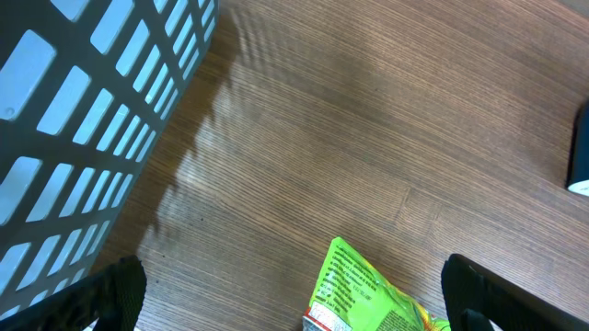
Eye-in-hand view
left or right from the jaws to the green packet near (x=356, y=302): Right
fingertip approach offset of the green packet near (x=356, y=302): 10 centimetres
